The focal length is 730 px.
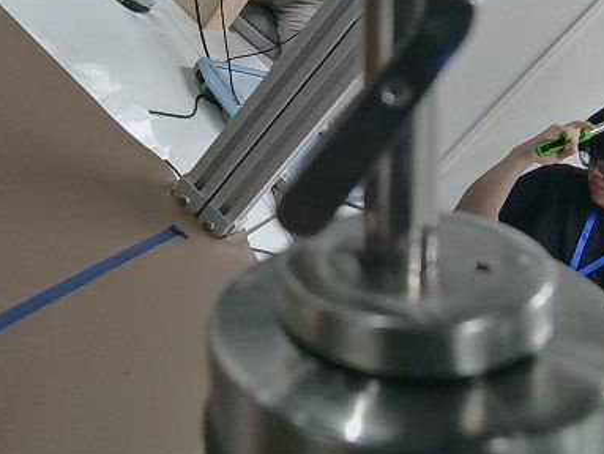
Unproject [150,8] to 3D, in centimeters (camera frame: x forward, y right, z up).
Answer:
(119.2, -25.0, 36.1)

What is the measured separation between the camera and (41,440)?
0.43m

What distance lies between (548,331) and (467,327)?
2.3cm

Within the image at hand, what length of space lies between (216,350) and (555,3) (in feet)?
7.84

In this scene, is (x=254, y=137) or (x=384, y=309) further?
(x=254, y=137)

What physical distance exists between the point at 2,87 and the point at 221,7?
72.6cm

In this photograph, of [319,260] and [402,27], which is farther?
[319,260]

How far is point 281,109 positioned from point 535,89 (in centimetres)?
196.8

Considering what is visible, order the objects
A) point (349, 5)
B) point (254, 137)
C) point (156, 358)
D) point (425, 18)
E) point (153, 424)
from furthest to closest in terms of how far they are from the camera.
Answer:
point (254, 137), point (349, 5), point (156, 358), point (153, 424), point (425, 18)

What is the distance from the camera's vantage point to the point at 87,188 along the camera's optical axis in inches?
23.89

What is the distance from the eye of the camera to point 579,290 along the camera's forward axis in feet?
0.56

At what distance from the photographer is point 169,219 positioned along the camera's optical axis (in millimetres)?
646

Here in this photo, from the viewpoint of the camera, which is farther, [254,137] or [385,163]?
[254,137]

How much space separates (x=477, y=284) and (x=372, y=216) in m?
0.03

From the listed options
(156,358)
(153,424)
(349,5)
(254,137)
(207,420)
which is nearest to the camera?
(207,420)

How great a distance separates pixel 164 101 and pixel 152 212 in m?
0.42

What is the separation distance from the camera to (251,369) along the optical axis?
149 mm

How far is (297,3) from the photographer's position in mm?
1626

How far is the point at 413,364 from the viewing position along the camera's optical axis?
5.43 inches

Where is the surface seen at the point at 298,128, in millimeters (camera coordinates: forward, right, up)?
(608, -3, 83)

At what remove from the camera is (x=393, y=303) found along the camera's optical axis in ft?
0.47

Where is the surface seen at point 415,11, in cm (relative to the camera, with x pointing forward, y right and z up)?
(13.7, 2.2, 4.1)

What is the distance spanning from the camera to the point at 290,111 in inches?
23.80
